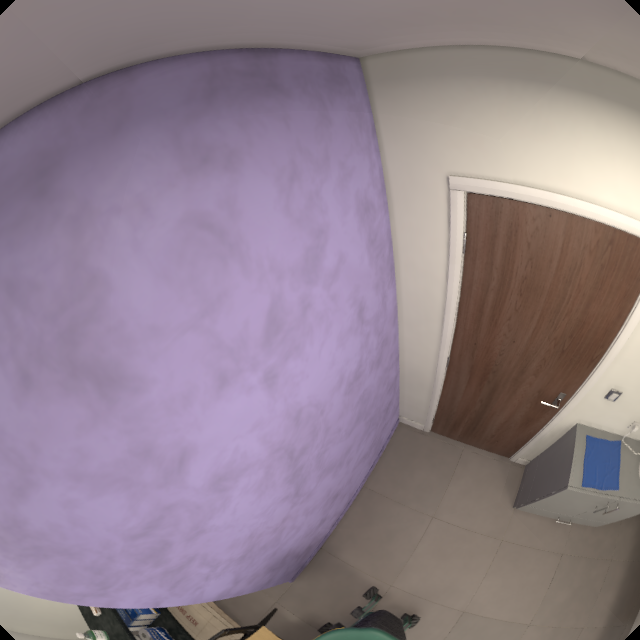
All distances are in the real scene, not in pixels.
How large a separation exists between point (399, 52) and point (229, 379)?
1.05 meters

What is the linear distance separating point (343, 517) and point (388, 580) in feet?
2.17

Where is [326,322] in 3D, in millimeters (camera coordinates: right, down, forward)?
(19, 7, 796)

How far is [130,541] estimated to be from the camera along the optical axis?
0.35 meters

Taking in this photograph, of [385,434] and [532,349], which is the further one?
[385,434]

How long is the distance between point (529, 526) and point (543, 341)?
65.47 inches

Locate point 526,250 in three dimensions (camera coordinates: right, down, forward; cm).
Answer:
(73.6, -24.8, 72.8)

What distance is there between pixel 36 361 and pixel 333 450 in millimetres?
1153

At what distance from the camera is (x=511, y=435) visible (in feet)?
4.71

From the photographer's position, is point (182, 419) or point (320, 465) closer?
point (182, 419)

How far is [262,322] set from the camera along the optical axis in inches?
22.81

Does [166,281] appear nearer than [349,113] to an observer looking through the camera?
Yes

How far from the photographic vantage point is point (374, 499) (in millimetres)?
1764

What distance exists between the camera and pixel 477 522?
1.37 meters

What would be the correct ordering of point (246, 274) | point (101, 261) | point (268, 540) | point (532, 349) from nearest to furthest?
point (101, 261) < point (246, 274) < point (268, 540) < point (532, 349)

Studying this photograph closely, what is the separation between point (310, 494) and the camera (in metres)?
1.06

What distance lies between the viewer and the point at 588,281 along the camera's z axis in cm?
60.9

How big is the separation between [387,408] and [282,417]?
1.19 metres

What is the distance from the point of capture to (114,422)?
331 millimetres

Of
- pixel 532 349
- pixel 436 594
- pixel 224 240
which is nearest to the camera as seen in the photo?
pixel 224 240

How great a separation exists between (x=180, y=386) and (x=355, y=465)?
1425 millimetres

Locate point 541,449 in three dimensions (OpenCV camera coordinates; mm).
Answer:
(1633, 955, 1315)

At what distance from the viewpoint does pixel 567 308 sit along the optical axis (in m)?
0.73
